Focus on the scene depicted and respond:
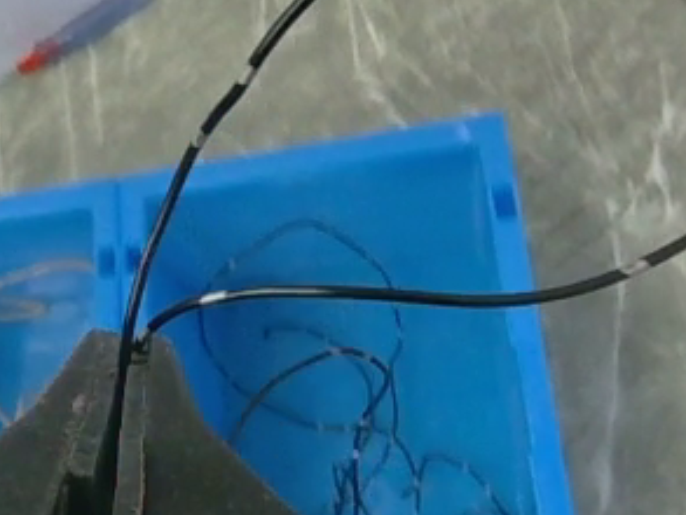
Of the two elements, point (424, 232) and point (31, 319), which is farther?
point (31, 319)

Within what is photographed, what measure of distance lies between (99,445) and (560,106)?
0.442 meters

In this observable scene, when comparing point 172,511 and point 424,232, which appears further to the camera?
point 424,232

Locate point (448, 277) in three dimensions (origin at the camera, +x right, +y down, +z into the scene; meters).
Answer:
(0.045, 0.009, 0.475)

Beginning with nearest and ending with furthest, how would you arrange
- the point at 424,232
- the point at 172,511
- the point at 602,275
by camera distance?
the point at 172,511 → the point at 424,232 → the point at 602,275

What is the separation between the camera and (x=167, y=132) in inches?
21.15

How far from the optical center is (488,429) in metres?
0.462

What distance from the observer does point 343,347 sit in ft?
1.571

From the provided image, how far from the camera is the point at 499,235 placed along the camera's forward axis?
37.7cm

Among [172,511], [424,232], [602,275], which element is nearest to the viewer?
[172,511]

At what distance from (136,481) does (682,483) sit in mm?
402

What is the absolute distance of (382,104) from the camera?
52.4 centimetres

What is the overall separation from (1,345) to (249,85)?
189mm

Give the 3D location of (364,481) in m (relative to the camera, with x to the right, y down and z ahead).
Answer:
(0.007, 0.099, 0.463)

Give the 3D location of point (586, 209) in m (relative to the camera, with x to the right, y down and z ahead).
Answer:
(0.109, -0.023, 0.493)

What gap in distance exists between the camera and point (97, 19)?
0.556 metres

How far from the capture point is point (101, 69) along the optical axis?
55.6 centimetres

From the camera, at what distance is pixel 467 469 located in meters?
0.454

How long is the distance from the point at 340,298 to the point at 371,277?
1.7cm

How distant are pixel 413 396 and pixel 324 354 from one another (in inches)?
1.74

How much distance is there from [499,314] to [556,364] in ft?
0.105

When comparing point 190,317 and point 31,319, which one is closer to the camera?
point 190,317

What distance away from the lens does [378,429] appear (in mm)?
466
